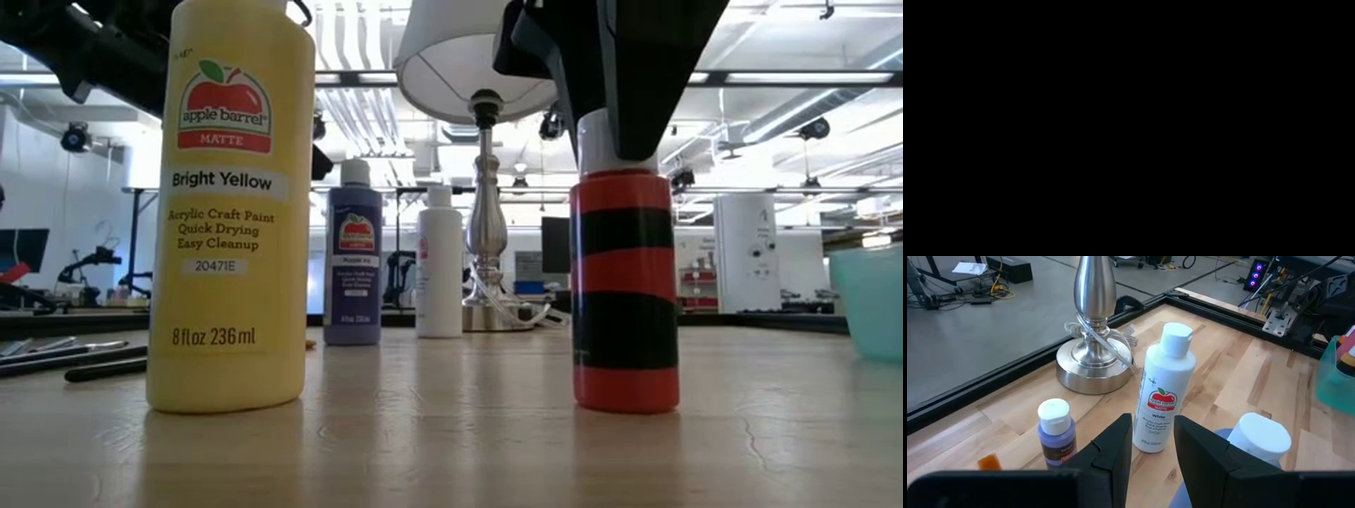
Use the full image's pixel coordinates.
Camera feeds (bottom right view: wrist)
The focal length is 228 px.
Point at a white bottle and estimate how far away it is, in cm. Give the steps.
Location: (1164, 389)
Endpoints: (1141, 383), (1186, 392)
Size in the image = √((1186 - 1141)² + (392 - 383)²) = 46 px
True size ≈ 4.6 cm
Distance = focal length × true size / size in the image = 228 × 4.6 / 46 = 22.8 cm
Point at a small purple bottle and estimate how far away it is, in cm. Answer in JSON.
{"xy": [1055, 431], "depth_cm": 19.9}
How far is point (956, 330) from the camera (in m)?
1.91
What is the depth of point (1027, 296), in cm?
254.3
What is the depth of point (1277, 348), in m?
0.55
